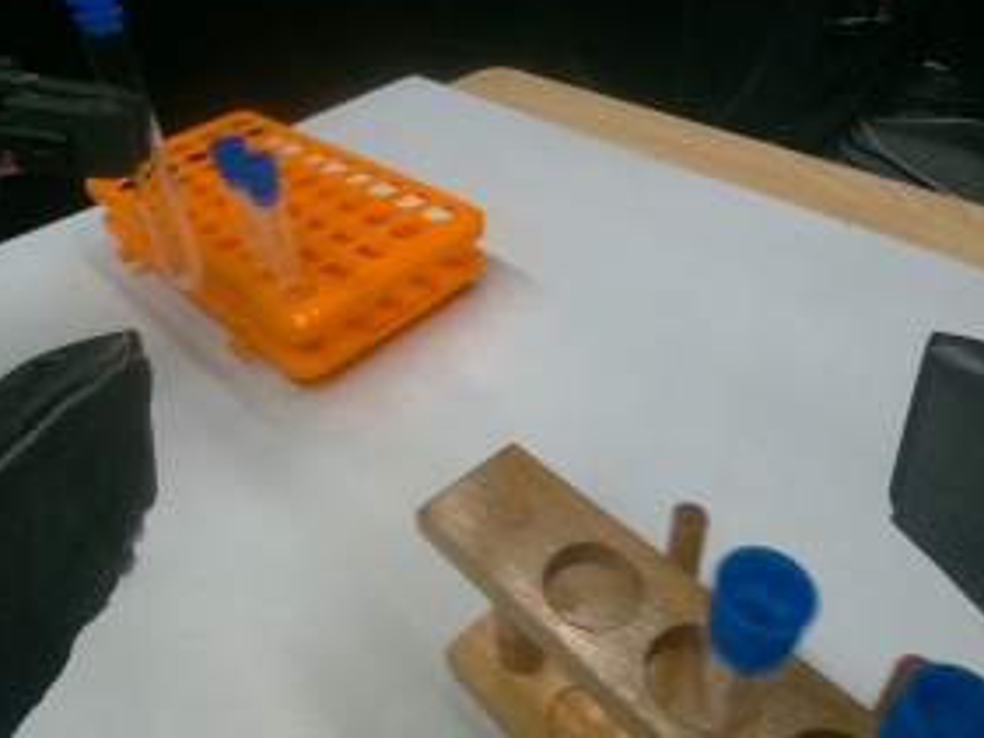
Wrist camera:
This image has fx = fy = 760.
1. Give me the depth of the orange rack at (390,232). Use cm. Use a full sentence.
Relative to the camera, the orange rack at (390,232) sits at a depth of 38.2 centimeters.
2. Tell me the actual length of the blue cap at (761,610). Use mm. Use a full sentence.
The maximum extent of the blue cap at (761,610) is roughly 21 millimeters.
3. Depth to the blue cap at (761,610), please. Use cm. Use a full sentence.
The camera is separated from the blue cap at (761,610) by 12.4 centimeters.
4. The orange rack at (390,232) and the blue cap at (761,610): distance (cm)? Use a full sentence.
As the crow flies, the orange rack at (390,232) to the blue cap at (761,610) is 28.4 centimeters.
